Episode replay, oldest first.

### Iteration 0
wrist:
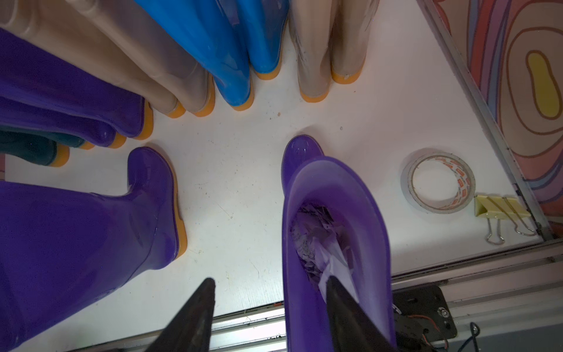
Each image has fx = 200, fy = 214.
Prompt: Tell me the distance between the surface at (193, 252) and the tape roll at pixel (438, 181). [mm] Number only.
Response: 470

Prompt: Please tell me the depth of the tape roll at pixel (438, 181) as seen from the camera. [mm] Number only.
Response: 330

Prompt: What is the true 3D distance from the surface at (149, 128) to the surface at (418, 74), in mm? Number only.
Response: 575

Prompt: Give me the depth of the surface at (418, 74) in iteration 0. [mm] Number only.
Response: 364


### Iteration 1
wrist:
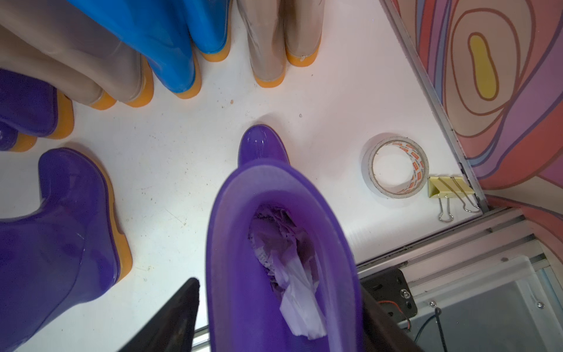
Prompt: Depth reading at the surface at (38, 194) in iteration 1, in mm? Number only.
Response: 370

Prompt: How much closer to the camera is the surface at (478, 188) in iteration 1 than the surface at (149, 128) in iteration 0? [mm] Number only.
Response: 102

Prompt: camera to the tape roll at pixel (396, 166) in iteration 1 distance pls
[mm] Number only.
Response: 331

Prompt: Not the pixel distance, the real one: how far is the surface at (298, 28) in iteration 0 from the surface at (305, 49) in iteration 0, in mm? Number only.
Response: 31

